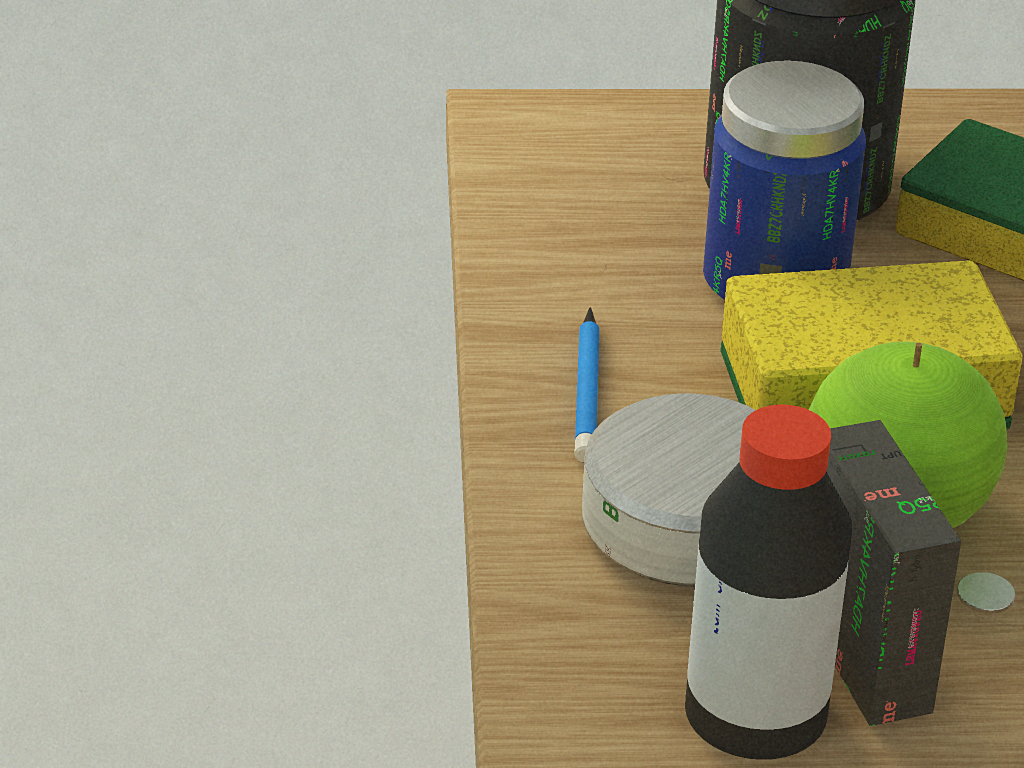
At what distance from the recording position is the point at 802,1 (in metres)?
1.178

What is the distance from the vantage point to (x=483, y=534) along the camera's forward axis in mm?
1074

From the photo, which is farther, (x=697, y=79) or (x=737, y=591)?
(x=697, y=79)

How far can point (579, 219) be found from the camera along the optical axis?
4.114 feet

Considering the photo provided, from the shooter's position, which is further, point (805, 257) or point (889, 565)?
point (805, 257)

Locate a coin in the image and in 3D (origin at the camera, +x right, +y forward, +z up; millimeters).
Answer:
(986, 592), at (182, 1051, -80)

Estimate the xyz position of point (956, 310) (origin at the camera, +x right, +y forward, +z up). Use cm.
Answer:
(18.5, 113.6, 3.1)

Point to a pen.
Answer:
(587, 384)

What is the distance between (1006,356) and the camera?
1.112m

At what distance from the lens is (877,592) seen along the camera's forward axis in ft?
3.162

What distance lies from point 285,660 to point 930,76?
116.1 centimetres

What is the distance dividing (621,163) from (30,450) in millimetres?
1264

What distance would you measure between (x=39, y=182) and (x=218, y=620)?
70.4 centimetres

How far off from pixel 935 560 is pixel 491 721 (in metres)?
0.171

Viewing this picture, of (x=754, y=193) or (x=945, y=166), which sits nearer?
(x=754, y=193)

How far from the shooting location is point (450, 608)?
229.6cm

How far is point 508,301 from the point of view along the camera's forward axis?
3.939ft

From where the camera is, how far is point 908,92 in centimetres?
135.2

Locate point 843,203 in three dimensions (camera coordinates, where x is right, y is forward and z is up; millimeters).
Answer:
(141, 1164, 77)
